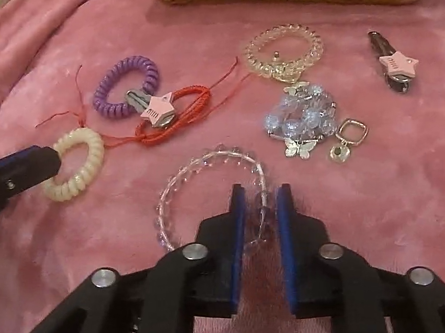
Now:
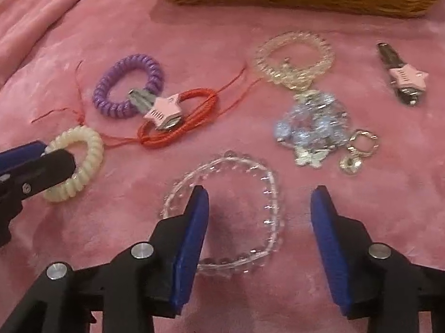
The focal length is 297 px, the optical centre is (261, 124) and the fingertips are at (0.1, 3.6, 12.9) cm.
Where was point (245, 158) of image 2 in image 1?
[235, 151]
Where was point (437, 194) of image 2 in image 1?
[428, 182]
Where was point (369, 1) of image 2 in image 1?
out of view
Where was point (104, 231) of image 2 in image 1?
[104, 228]
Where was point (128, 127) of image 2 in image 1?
[127, 126]
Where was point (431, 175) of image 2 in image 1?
[421, 163]
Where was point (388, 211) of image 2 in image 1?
[377, 200]
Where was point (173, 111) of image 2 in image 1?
[167, 109]
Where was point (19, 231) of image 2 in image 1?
[23, 231]
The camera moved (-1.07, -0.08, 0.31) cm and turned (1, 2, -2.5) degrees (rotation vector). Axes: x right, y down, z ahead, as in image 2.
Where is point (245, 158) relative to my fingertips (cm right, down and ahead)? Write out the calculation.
Match in image 1: (235, 151)
Lens distortion: small
Without the rotation = (235, 151) rotated by (-1, -2, 2.5) degrees = (223, 155)
Disparity in x = 223 - 245 = -22 px
Pixels from centre = 223 - 261 = -38 px
Depth = (focal length · move right - pixels from centre · move ahead) / disparity = (297 · (-1.07) - (-38) · 0.31) / (-22) = (-317.79 - (-11.78)) / (-22) = -306.01 / (-22) = 13.9 cm
Right of the camera = (x - centre x) · depth / focal length = (245 - 261) · 13.9 / 297 = -0.7 cm
Down from the camera = (y - centre y) · depth / focal length = (158 - 124) · 13.9 / 297 = 1.6 cm
From the fingertips = (right, down, depth) - fingertips = (-0.7, 1.6, 13.9) - (0.1, 3.6, 12.9) = (-0.8, -2.0, 1.0) cm
Is that point where the fingertips would close? maybe
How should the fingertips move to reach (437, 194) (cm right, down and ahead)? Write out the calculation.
Match in image 1: (428, 182)
Lens distortion: too large to triangulate
Depth by eye ≈ 11.7 cm
Right of the camera ≈ 8.1 cm
Down from the camera ≈ 3.2 cm
From the fingertips = (right, down, depth) - fingertips = (8.1, 3.2, 11.7) - (0.1, 3.6, 12.9) = (8.0, -0.4, -1.2) cm
Is that point where the fingertips would close? no
